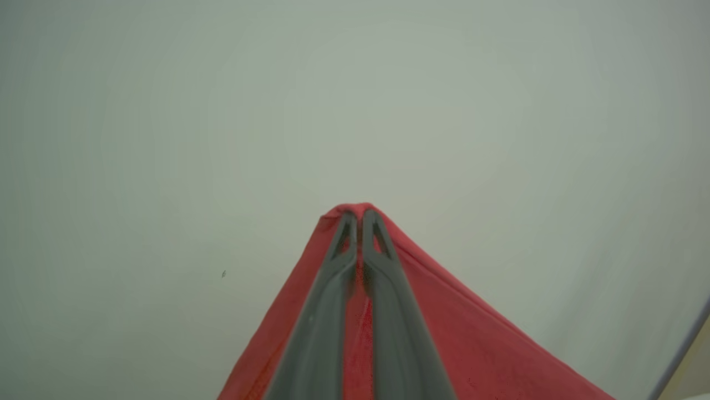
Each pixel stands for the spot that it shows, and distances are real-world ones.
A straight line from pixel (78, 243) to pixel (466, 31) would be 574 millimeters long.
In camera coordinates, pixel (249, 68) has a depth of 302 millimeters.
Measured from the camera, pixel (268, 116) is 319 millimeters away.
